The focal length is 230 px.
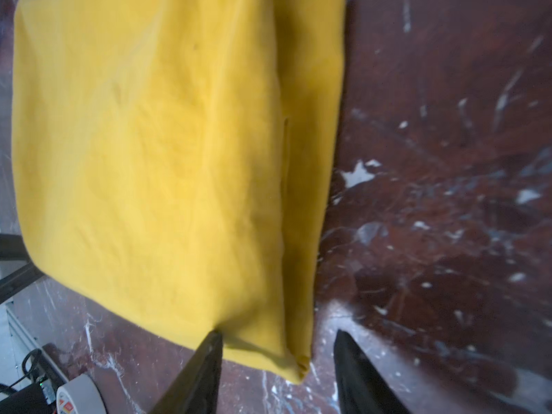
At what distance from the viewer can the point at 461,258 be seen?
83 mm

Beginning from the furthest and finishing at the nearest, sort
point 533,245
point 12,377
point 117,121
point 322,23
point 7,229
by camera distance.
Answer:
1. point 12,377
2. point 7,229
3. point 117,121
4. point 322,23
5. point 533,245

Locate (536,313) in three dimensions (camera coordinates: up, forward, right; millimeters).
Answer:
(-32, 75, 84)

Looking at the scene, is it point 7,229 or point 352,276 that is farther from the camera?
point 7,229

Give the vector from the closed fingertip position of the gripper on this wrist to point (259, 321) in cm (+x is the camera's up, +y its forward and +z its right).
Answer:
(0.6, 0.4, -0.6)

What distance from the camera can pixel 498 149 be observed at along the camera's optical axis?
75 millimetres

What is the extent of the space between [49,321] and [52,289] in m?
0.08

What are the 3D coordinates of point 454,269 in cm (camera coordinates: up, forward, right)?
(-2.1, 8.4, 6.5)

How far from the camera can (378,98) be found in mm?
91

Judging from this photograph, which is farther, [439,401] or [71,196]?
[71,196]

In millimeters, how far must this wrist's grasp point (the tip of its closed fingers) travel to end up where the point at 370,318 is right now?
44

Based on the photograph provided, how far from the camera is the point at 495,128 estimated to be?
7.5cm

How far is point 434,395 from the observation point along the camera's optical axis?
0.09 meters

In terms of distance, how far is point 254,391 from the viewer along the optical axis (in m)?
0.15

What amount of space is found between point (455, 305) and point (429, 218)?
0.103 feet

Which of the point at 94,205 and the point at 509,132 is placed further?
the point at 94,205

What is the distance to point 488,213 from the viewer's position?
0.256 feet

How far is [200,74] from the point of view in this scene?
0.09 m

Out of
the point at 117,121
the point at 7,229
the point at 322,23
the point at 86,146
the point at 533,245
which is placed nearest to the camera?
the point at 533,245

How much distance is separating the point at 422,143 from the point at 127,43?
0.15 m

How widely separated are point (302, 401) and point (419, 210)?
11.4 cm

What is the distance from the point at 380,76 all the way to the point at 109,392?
0.40 meters

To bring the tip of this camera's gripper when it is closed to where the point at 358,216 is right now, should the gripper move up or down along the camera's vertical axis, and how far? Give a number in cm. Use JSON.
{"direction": "up", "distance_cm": 4.7}

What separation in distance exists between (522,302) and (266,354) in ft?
0.31

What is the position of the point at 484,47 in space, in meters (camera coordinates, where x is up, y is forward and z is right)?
(0.047, 0.074, 0.065)

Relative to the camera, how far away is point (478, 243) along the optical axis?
80 mm

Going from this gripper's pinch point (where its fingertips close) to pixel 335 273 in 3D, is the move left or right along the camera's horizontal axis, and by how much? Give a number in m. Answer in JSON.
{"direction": "right", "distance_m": 0.029}
